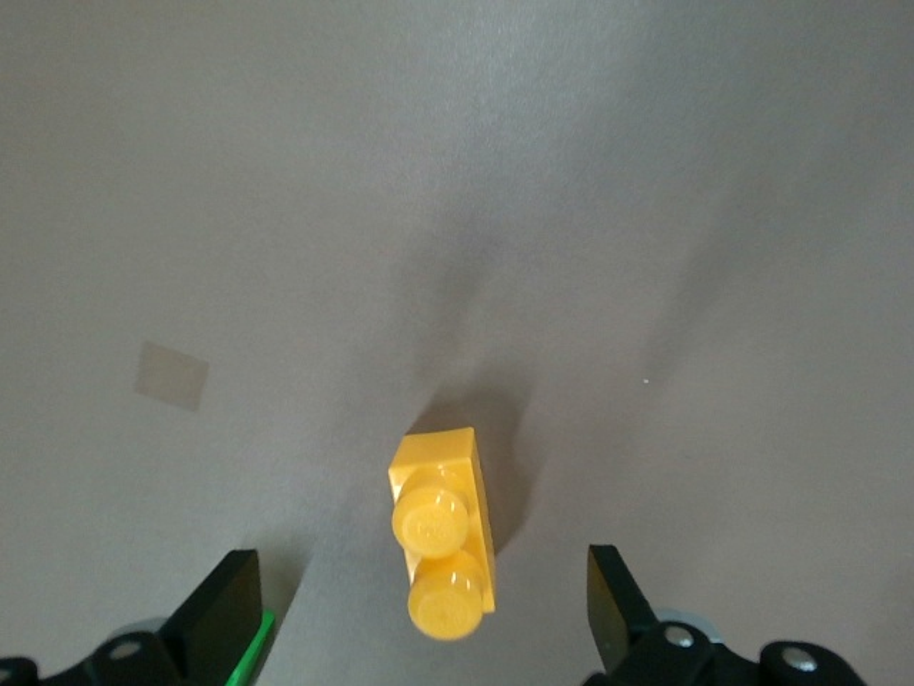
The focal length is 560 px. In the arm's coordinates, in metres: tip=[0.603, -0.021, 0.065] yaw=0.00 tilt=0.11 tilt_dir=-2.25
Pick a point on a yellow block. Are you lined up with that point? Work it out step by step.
Yellow block: at (439, 520)
Where the gripper would land: (435, 522)
Error right in the image ≈ 0.002 m
Error up in the image ≈ 0.000 m
Image right, in the arm's axes = (cos(yaw), sin(yaw)) = (cos(0.00), sin(0.00)) = (1.000, 0.000)
Image up, in the arm's axes = (-sin(yaw), cos(yaw)) = (0.000, 1.000)
Move = error right × image right + error up × image up = 0.002 × (1.000, 0.000) + 0.000 × (0.000, 1.000) = (0.002, 0.000) m
New position = tip + move = (0.603, -0.021) + (0.002, 0.000) = (0.605, -0.021) m
Distance to move = √(0.002² + 0.000²) = 0.002 m
Lined up (within 0.02 m)? 0.002 < 0.02, so yes
